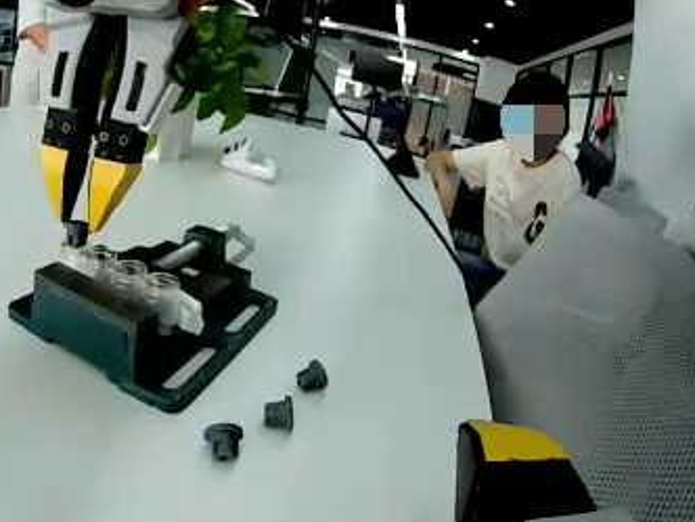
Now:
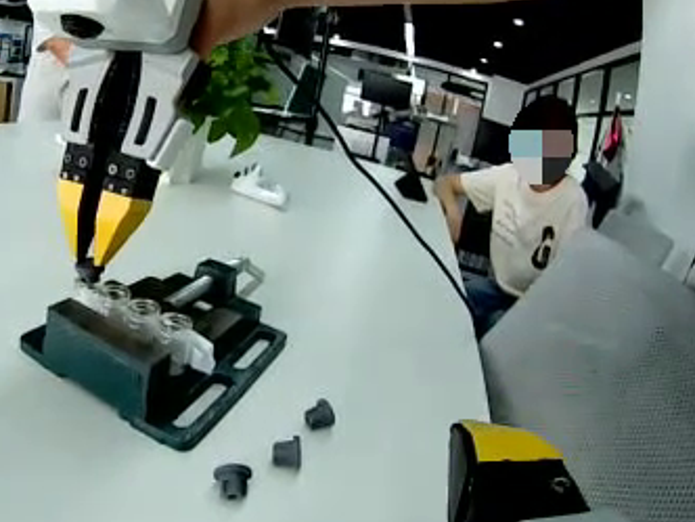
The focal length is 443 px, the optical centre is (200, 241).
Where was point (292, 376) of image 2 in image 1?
[283, 339]
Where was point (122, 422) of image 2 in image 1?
[111, 385]
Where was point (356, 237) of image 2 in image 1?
[348, 210]
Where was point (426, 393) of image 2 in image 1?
[421, 358]
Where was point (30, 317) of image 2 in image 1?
[18, 288]
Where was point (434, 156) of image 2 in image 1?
[426, 136]
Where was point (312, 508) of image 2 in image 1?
[307, 470]
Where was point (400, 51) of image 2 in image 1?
[391, 32]
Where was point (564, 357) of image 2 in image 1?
[559, 321]
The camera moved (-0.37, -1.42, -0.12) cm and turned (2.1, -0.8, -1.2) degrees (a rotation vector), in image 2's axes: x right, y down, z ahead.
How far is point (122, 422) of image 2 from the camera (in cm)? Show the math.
Match in image 1: (111, 385)
Lens distortion: too large to triangulate
Depth by eye: about 22.9 cm
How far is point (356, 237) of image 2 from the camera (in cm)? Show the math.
Match in image 1: (348, 210)
Lens distortion: too large to triangulate
Depth by eye: about 66.3 cm
